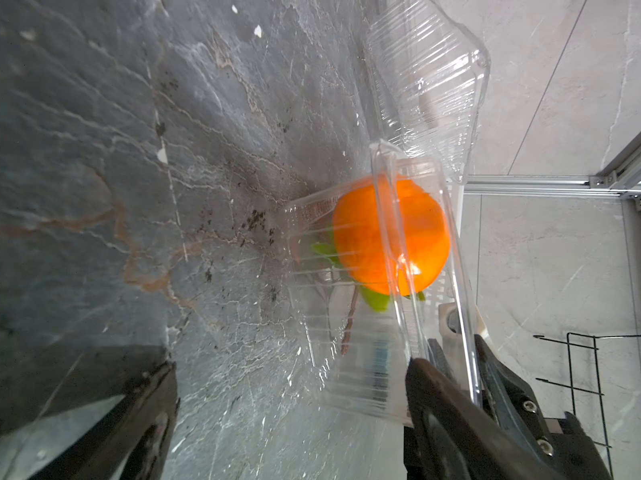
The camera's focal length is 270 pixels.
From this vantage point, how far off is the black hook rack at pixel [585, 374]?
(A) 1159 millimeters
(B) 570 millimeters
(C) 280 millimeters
B
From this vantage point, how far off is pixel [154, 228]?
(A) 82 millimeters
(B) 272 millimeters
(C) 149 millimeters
A
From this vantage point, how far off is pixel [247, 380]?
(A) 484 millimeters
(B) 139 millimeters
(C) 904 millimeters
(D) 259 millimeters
B
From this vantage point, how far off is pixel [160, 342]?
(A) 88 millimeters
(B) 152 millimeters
A
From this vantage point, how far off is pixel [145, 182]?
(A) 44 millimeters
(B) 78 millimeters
B
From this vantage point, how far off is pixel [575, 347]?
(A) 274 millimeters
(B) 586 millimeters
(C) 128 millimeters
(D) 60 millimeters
B
